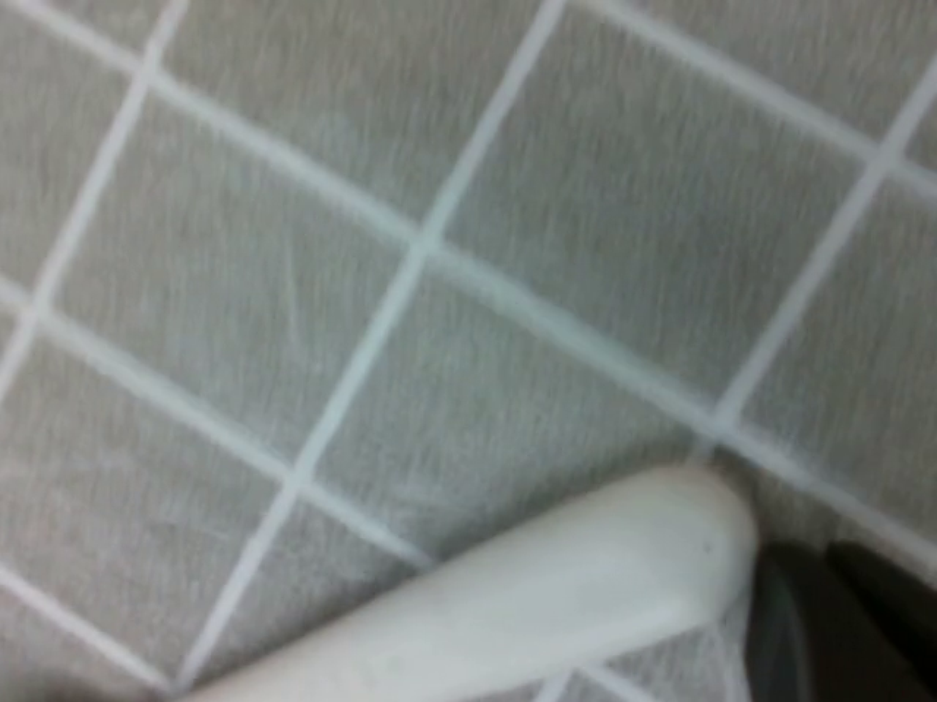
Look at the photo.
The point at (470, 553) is 0.0 centimeters above the table.
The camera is 12.8 centimeters above the table.
